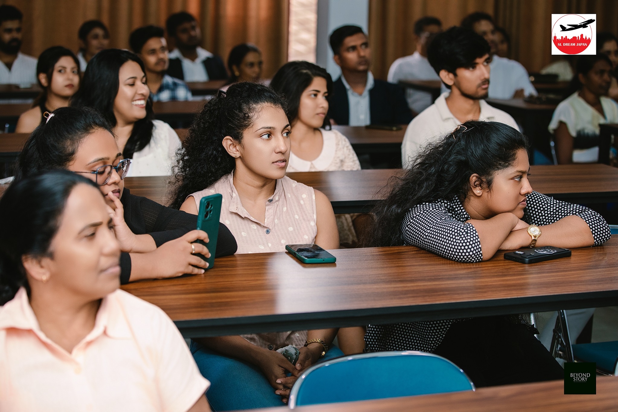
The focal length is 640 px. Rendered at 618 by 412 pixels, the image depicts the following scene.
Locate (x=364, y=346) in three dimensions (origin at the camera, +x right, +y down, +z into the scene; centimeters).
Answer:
(17, 43, 197)

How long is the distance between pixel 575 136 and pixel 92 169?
3.79m

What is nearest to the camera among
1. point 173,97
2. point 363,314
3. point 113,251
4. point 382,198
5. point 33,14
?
point 113,251

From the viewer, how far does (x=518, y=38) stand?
7.74 m

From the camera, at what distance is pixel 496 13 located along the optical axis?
775cm

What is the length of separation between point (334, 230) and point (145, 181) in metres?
1.05

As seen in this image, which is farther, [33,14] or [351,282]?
[33,14]

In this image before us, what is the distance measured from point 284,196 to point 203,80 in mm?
4885

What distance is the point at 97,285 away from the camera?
1119mm

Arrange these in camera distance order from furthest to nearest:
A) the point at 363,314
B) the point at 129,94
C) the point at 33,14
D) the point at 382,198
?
the point at 33,14 > the point at 129,94 > the point at 382,198 > the point at 363,314

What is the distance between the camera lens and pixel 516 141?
1896 millimetres

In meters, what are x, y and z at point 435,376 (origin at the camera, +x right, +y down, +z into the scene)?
(0.25, 0.33, 1.26)

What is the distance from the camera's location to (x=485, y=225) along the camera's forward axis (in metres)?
1.79

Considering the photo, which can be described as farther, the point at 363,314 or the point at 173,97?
the point at 173,97

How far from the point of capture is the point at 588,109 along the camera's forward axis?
4.58 metres

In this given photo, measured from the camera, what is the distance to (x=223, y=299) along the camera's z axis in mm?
1447

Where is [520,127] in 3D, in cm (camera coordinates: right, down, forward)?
(159, -59, 484)

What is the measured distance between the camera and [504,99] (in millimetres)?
5324

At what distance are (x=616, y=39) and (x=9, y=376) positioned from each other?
603 centimetres

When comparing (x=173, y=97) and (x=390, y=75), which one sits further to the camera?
(x=390, y=75)

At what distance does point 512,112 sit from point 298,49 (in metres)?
3.21

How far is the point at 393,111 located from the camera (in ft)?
15.4

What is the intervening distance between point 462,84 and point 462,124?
1366 mm
